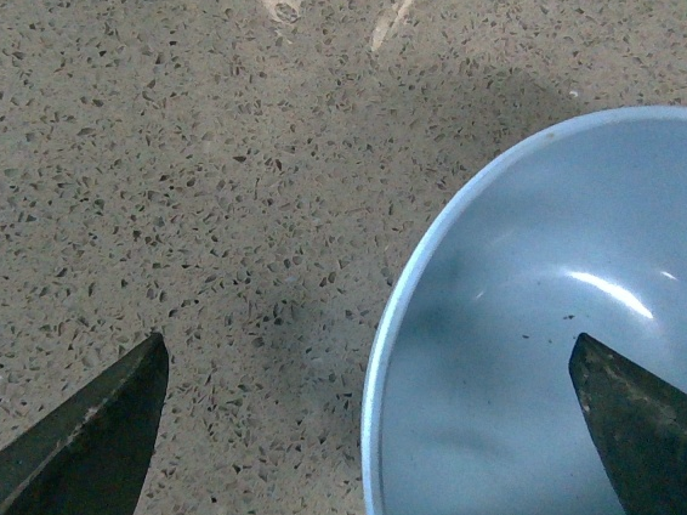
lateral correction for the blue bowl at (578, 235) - Right by 0.066 m
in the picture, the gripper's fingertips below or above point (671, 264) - Below
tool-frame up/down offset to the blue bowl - Up by 0.003 m
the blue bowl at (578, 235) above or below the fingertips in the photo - Above
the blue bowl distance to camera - 0.139 m
